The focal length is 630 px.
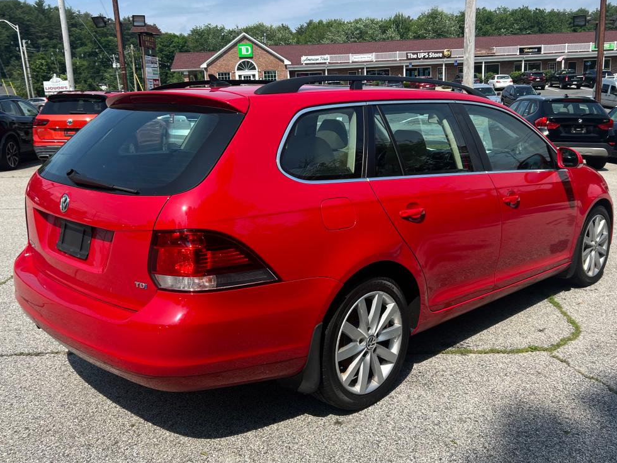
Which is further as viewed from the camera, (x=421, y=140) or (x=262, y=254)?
(x=421, y=140)

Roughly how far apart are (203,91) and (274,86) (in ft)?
1.24

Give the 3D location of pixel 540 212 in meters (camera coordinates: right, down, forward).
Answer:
(1.70, -0.14, 4.60)

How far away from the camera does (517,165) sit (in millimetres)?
4498

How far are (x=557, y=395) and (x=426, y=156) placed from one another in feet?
5.23

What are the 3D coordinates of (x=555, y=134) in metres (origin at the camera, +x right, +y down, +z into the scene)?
(5.41, -2.13, 13.69)

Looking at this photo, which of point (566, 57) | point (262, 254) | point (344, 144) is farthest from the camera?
point (566, 57)

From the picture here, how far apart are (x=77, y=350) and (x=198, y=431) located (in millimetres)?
754

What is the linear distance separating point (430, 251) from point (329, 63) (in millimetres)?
62793

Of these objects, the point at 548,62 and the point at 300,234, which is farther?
the point at 548,62

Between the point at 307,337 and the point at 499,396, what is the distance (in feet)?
4.31

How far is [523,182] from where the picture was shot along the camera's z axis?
14.6 feet

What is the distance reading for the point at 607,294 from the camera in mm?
5458

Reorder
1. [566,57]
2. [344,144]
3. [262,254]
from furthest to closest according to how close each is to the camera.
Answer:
1. [566,57]
2. [344,144]
3. [262,254]

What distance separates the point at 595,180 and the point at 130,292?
422 cm

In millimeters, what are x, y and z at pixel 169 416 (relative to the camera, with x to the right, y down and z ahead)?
(-768, 1016, 3499)

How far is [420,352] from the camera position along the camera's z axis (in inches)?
169

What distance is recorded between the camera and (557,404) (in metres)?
3.55

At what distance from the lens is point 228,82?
156 inches

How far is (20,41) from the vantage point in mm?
68568

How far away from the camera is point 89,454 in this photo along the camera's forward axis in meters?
3.11

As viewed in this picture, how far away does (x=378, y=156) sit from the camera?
3.53 meters

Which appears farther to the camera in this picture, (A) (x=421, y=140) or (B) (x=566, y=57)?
(B) (x=566, y=57)
